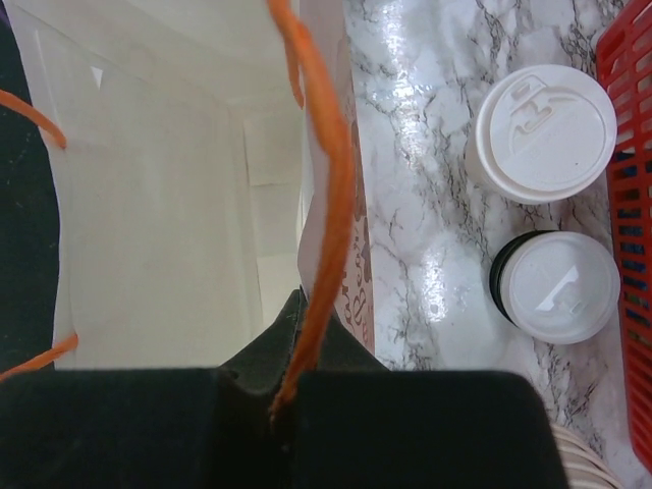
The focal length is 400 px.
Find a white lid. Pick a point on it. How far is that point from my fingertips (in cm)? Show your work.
Where the fingertips would meet: pixel (312, 299), depth ≈ 14.9 cm
White lid: pixel (560, 282), depth ≈ 33.4 cm
Forward = object depth - fingertip depth = 33.4 - 14.9 = 18.5 cm
Right of the fingertips ≈ 20.1 cm
Down from the fingertips ≈ 1.1 cm
Distance = √(forward² + right² + down²) = √(18.5² + 20.1² + 1.1²) = 27.3 cm
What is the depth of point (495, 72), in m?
0.37
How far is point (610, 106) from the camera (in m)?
0.25
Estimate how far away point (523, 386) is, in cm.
3.3
